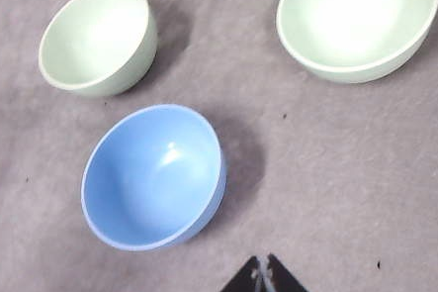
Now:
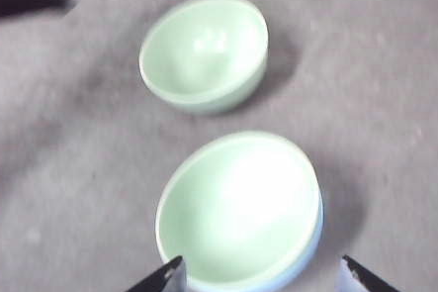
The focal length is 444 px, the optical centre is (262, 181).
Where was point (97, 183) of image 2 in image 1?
[31, 186]
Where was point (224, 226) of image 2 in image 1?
[148, 193]
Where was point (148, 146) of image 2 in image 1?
[71, 140]
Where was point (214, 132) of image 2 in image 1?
[127, 112]
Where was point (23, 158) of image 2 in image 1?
out of view
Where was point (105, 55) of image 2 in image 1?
[17, 68]
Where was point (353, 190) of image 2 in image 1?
[257, 132]
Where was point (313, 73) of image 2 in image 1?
[206, 35]
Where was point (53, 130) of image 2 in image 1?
out of view
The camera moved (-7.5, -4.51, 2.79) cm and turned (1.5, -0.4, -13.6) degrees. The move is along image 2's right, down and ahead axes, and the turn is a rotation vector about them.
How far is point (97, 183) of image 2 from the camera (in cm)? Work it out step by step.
In image 1: (31, 186)
Lens distortion: small
With the camera's turn undone = (31, 186) rotated by (-1.5, 0.4, 13.6) degrees = (39, 144)
Disparity in x = 39 - 97 = -58 px
Pixels from centre = 39 - 262 = -223 px
Depth = (focal length · move right - pixels from centre · move ahead) / disparity = (444 · (-7.5) - (-223) · 2.79) / (-58) = (-3330 - (-622.17)) / (-58) = -2707.83 / (-58) = 46.7 cm
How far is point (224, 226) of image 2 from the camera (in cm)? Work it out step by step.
In image 1: (148, 193)
Lens distortion: small
With the camera's turn undone = (148, 193) rotated by (-1.5, 0.4, 13.6) degrees = (150, 178)
Disparity in x = 150 - 224 = -74 px
Pixels from centre = 150 - 262 = -112 px
Depth = (focal length · move right - pixels from centre · move ahead) / disparity = (444 · (-7.5) - (-112) · 2.79) / (-74) = (-3330 - (-312.48)) / (-74) = -3017.52 / (-74) = 40.8 cm
